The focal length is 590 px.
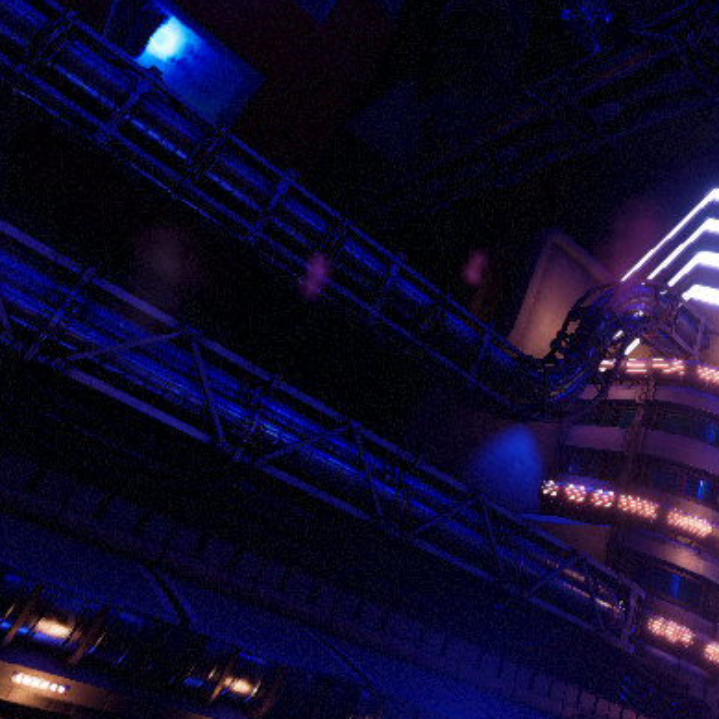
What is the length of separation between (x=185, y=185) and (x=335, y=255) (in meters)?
5.39

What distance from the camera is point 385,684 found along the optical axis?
13888 millimetres

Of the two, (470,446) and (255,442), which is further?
(470,446)

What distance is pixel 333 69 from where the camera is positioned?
31.5 metres

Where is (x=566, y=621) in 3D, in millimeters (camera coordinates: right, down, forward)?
(7603, 9288, 22546)

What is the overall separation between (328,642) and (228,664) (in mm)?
2848

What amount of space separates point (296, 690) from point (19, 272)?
1278 cm

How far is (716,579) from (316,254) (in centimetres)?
2364

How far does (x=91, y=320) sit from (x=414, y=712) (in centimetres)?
1477

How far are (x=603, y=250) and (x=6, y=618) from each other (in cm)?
3932

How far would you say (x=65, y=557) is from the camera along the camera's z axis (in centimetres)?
1179

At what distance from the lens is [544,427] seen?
3490cm

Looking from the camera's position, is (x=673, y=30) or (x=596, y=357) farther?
(x=596, y=357)

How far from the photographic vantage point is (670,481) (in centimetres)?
2984

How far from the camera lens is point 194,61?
91.6 ft

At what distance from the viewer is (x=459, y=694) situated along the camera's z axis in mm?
16684

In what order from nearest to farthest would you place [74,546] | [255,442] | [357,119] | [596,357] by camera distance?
[74,546]
[255,442]
[596,357]
[357,119]

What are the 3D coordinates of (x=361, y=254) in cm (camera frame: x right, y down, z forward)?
(12, -389, 2098)

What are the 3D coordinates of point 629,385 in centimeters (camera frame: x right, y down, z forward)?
(1559, 134, 3343)

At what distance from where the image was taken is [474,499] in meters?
18.4

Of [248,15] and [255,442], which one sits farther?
[248,15]

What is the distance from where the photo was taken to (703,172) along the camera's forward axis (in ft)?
120

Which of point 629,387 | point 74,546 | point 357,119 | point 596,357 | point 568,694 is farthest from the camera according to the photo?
point 357,119
